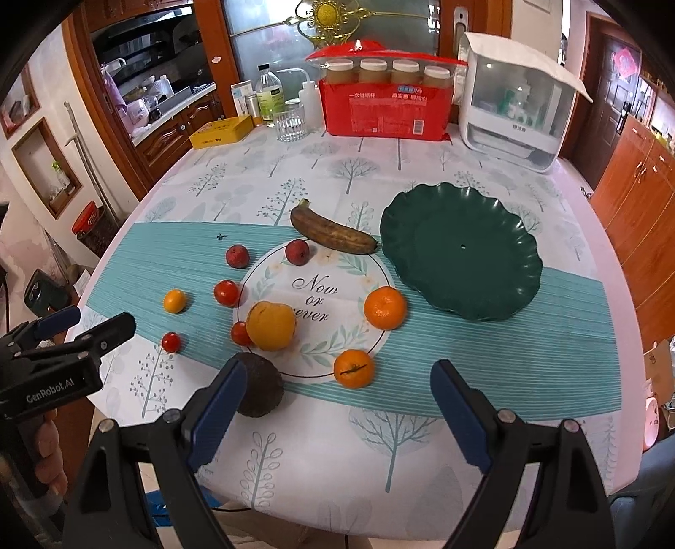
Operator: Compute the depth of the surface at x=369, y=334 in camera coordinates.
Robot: Depth: 28.3 centimetres.
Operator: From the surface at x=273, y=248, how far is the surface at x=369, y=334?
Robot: Roughly 18.5 centimetres.
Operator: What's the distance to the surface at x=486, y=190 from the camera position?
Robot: The depth is 40.3 centimetres.
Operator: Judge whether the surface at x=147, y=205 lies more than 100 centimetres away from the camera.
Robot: No.
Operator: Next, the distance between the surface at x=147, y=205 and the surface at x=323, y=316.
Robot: Estimated: 55.0 centimetres.
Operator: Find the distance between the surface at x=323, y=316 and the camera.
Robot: Looks like 30.0 centimetres.
